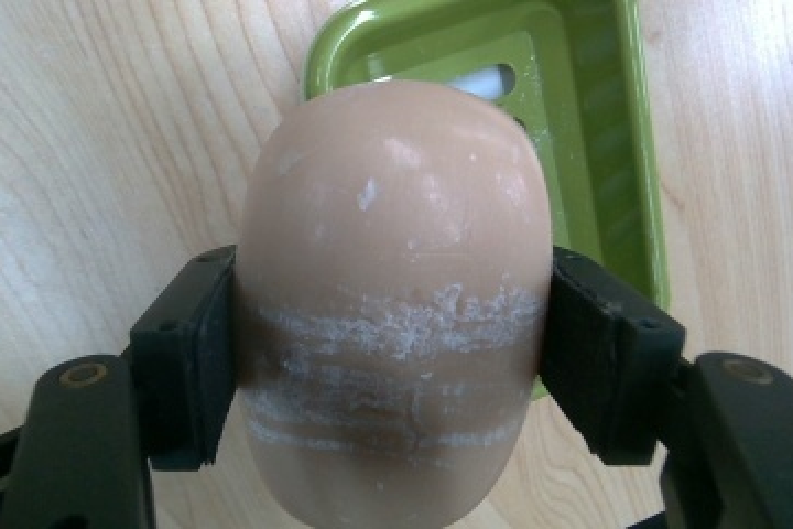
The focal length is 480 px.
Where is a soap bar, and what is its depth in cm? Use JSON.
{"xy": [393, 281], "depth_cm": 7.0}
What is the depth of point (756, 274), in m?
0.21
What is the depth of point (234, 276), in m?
0.08
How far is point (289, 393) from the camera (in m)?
0.08
